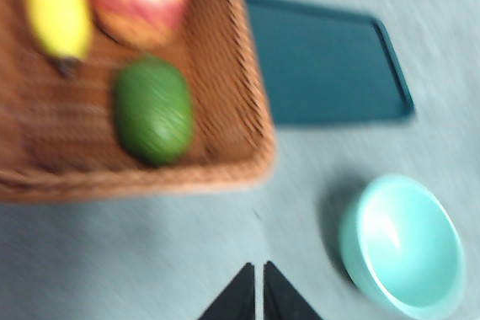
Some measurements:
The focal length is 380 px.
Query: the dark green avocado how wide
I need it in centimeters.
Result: 5.5 cm
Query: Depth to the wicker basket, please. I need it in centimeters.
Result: 30.2 cm
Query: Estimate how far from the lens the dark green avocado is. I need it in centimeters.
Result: 25.5 cm
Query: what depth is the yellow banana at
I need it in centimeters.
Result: 25.6 cm
